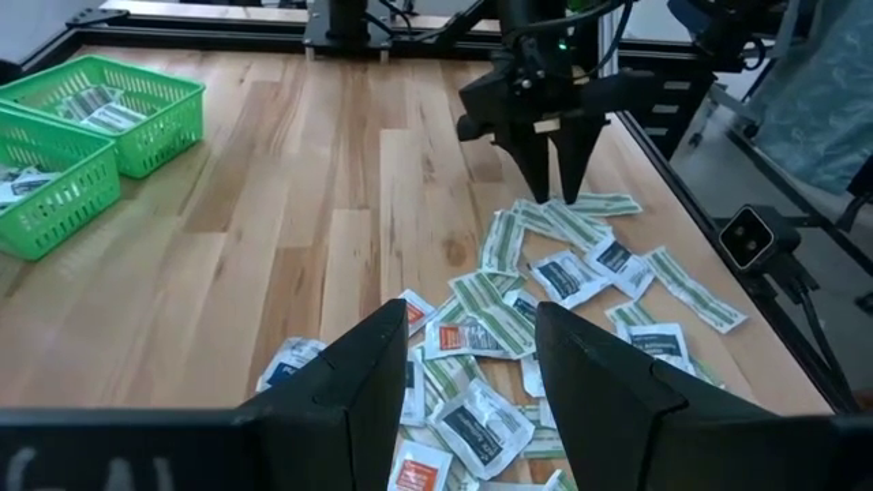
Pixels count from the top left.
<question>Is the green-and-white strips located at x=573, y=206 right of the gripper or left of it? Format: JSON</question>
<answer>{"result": "right"}</answer>
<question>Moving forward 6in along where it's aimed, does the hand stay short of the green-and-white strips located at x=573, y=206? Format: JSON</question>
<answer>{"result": true}</answer>
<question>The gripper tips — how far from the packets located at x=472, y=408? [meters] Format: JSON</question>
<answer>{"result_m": 0.194}</answer>
